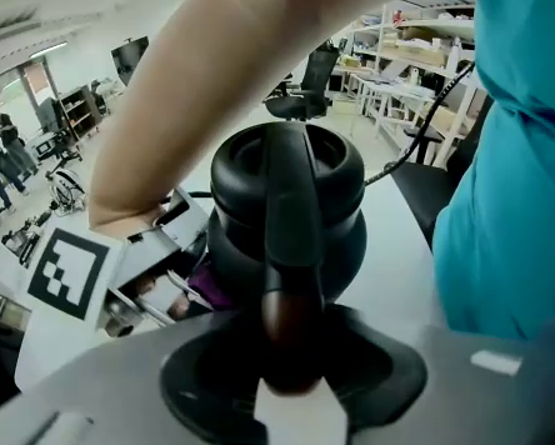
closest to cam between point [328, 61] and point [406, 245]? Measured from the camera, the closer of point [328, 61] and point [406, 245] is point [406, 245].
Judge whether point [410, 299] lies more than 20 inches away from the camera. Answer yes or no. no
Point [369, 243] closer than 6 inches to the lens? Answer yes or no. no
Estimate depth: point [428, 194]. From the lens, point [428, 194] is about 29.6 inches away.
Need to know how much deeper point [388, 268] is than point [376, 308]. Taking point [376, 308] as the reference, point [388, 268] is farther away by 1.5 inches.
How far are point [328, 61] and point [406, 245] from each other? The straight-line distance between point [328, 61] and point [406, 245] is 69.5 inches.
